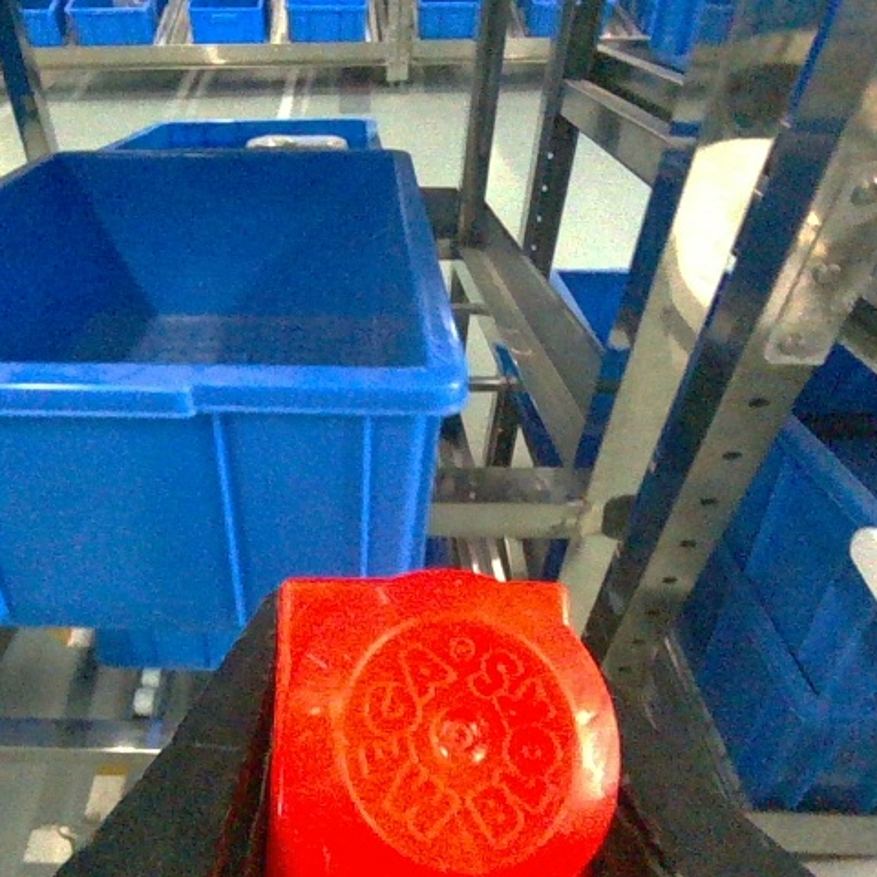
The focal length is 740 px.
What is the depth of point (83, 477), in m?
0.33
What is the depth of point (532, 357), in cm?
74.4
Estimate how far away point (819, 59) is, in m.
0.37
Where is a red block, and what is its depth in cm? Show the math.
Location: (448, 744)
Edges: (274, 723), (614, 723)
Apparent span = 614 - 274 = 340 px
Real span ~ 3.0 cm
Distance = focal length * real span / apparent span = 740 * 3.0 / 340 = 6.5 cm
